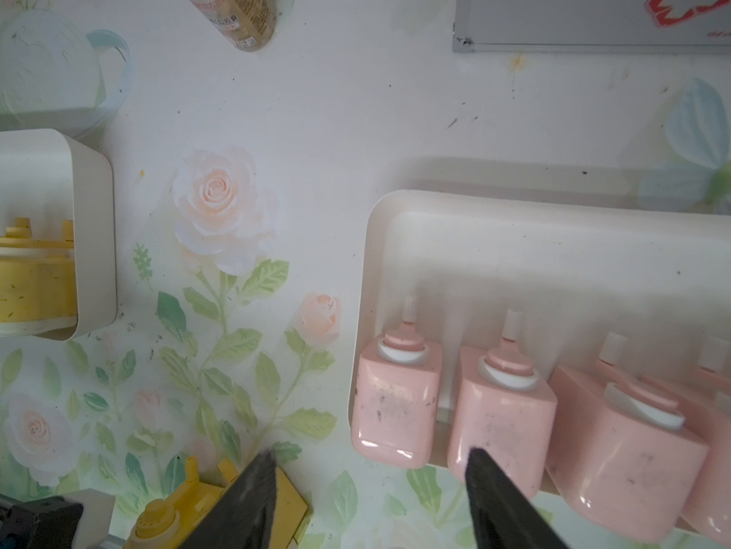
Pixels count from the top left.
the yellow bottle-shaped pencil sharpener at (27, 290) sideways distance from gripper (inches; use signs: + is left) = +11.6
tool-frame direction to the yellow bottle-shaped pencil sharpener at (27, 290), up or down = down
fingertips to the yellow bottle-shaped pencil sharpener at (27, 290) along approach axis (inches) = 6.6
